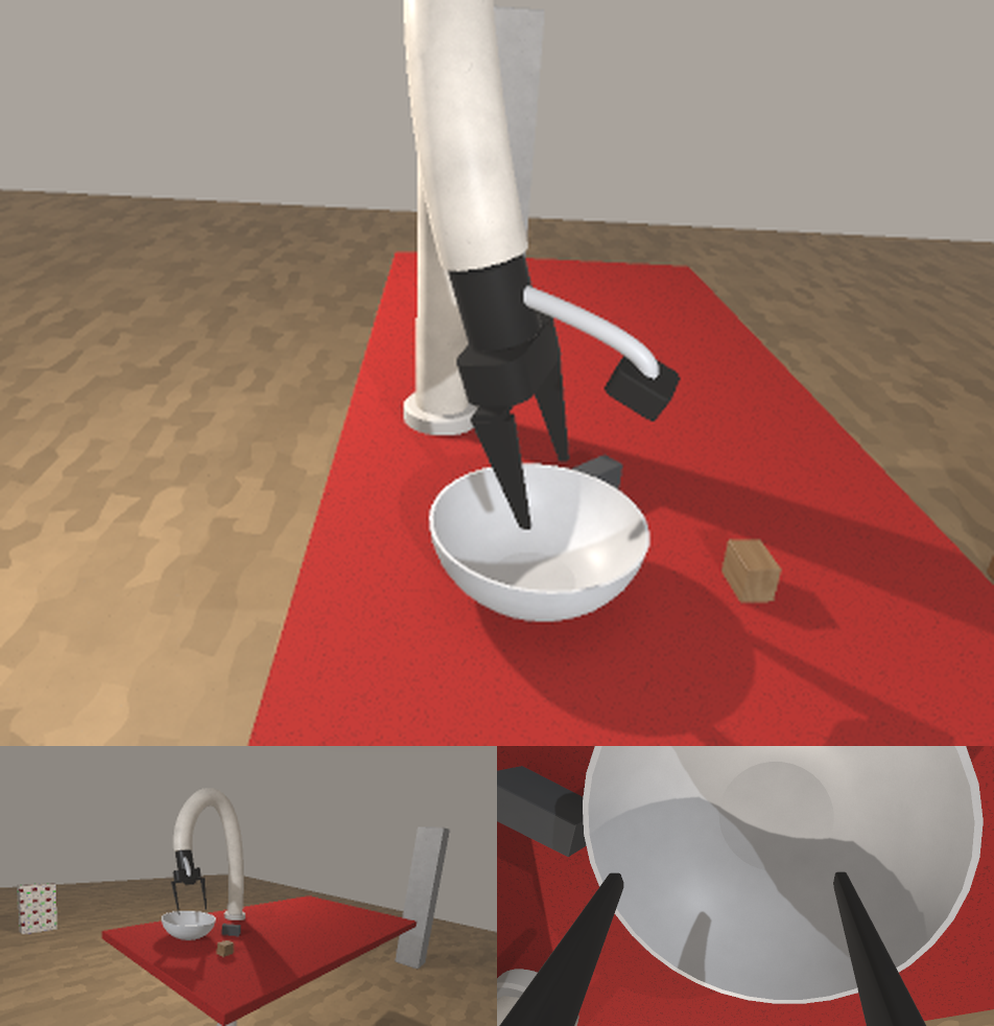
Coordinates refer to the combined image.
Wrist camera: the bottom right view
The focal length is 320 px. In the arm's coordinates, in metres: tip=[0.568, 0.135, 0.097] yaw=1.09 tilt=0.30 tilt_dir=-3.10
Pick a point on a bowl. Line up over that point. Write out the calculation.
Bowl: at (779, 811)
Going straight down, the gripper lands at: (755, 819)
Error right in the picture ~ 0.015 m
Error up in the picture ~ 0.006 m
Picture right, in the arm's axes = (cos(yaw), sin(yaw)) = (cos(1.09), sin(1.09)) = (0.462, 0.887)
Picture up, in the arm's axes = (-sin(yaw), cos(yaw)) = (-0.887, 0.462)
Move = error right * picture right + error up * picture up = 0.015 * (0.462, 0.887) + 0.006 * (-0.887, 0.462) = (0.002, 0.016) m
Target = tip + move = (0.568, 0.135) + (0.002, 0.016) = (0.570, 0.151) m
Distance to move = sqrt(0.002**2 + 0.016**2) = 0.016 m
Lined up already (within 0.02 m)? 0.016 < 0.02, so yes
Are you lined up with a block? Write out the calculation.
Block: at (535, 808)
Going straight down, the gripper lands at: (755, 819)
Error right in the picture ~ -0.130 m
Error up in the picture ~ 0.011 m
Picture right, in the arm's axes = (cos(yaw), sin(yaw)) = (cos(1.09), sin(1.09)) = (0.462, 0.887)
Picture up, in the arm's axes = (-sin(yaw), cos(yaw)) = (-0.887, 0.462)
Move = error right * picture right + error up * picture up = -0.130 * (0.462, 0.887) + 0.011 * (-0.887, 0.462) = (-0.070, -0.110) m
Target = tip + move = (0.568, 0.135) + (-0.070, -0.110) = (0.498, 0.025) m
Distance to move = sqrt((-0.070)**2 + (-0.110)**2) = 0.130 m
Lined up (within 0.02 m)? 0.130 >= 0.02, so no
